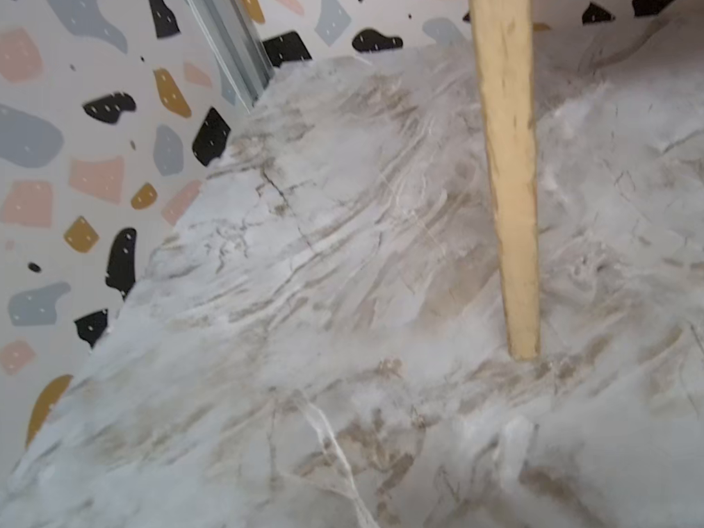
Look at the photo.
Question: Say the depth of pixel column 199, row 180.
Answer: About 0.482 metres

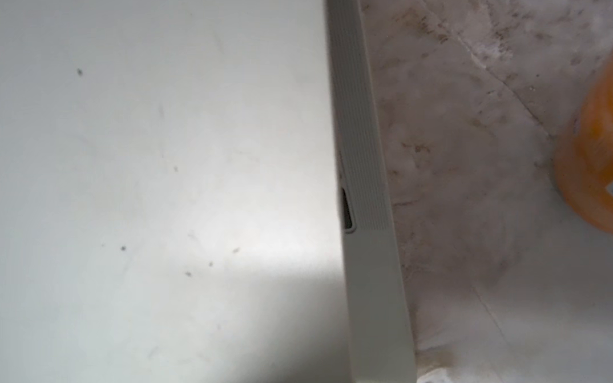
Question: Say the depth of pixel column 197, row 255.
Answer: About 0.080 metres

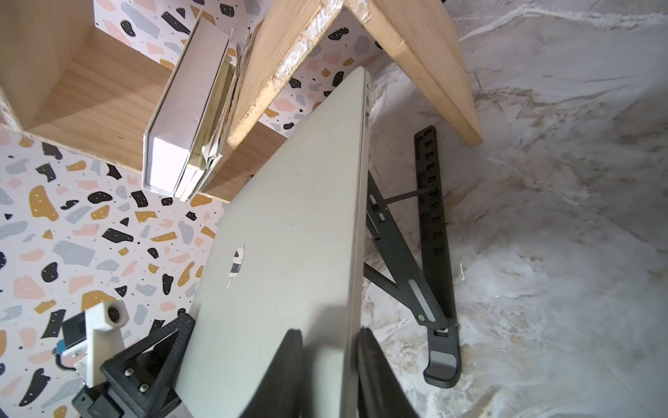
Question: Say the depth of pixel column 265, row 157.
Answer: About 0.509 metres

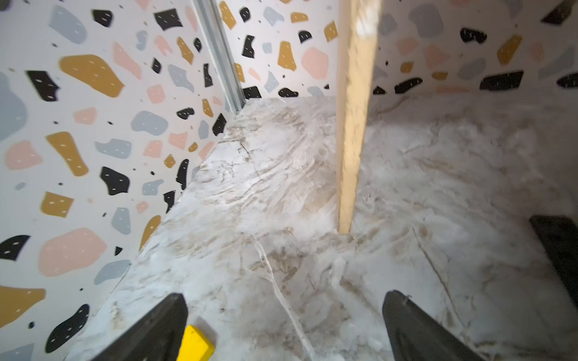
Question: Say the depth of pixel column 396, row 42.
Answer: About 0.349 metres

